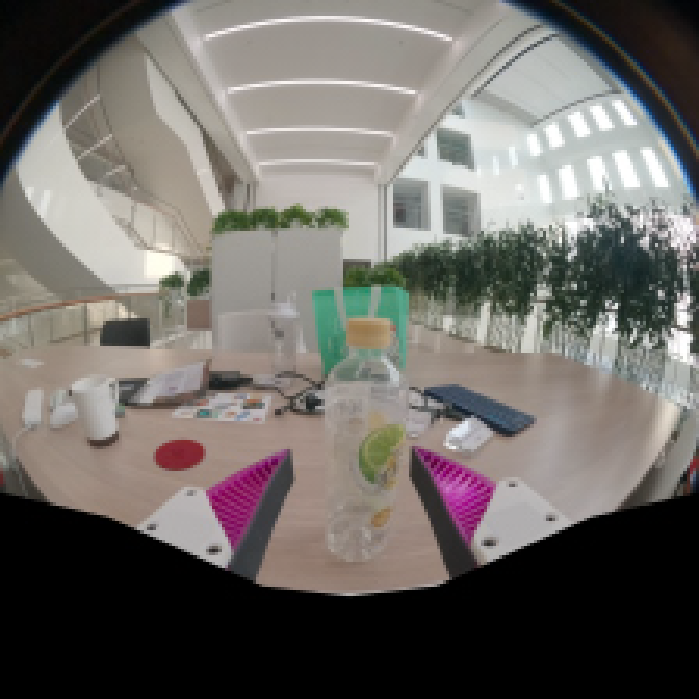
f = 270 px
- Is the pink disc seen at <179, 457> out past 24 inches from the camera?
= no
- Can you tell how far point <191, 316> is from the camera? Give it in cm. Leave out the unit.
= 303.9
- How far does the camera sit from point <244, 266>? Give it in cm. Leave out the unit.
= 289.5
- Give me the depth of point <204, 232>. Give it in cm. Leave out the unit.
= 622.3
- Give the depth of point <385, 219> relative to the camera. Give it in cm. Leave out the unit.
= 787.7
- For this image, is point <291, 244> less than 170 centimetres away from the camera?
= no
